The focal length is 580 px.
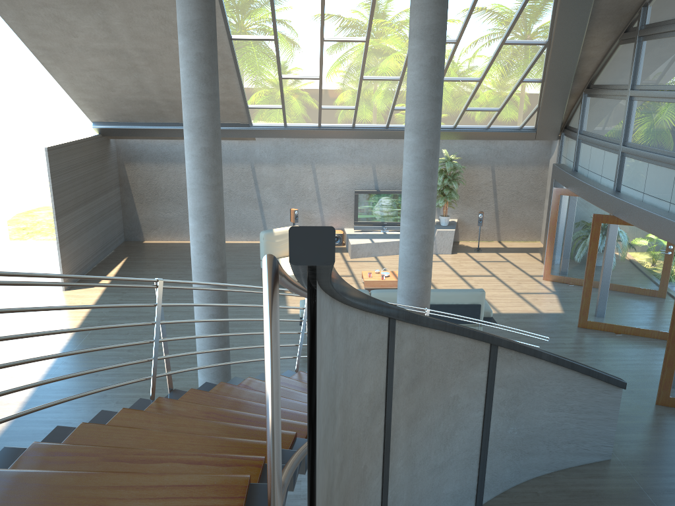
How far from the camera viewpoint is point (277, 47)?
9.94m

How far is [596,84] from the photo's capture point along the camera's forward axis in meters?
11.1

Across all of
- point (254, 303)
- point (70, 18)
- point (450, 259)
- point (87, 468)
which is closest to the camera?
point (87, 468)

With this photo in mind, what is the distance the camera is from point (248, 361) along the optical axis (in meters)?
4.64

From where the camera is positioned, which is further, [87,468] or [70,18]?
[70,18]

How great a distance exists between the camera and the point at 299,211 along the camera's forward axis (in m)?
14.9

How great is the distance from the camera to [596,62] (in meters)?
10.7

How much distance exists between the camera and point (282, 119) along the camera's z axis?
12795 millimetres

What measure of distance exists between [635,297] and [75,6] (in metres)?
9.95

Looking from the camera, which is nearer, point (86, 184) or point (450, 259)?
point (86, 184)

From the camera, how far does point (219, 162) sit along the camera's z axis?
20.2 ft

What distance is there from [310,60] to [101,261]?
21.8 ft

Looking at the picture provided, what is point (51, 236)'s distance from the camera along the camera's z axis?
597 inches

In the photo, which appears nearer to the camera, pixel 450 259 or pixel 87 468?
pixel 87 468

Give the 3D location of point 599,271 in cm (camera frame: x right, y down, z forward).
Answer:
(431, 30, 961)

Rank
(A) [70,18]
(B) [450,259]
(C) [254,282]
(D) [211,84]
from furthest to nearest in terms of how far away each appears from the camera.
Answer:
(B) [450,259] → (C) [254,282] → (A) [70,18] → (D) [211,84]

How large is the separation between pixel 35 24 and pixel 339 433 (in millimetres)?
9361

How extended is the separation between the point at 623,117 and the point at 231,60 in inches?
266

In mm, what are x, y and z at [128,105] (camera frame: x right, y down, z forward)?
(-4350, -3076, 12149)

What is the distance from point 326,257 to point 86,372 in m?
2.15

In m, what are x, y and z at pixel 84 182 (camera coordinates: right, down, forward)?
(-5.33, -1.48, 12.32)

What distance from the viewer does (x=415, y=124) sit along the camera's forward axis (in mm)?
6050

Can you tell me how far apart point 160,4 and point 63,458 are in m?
8.20
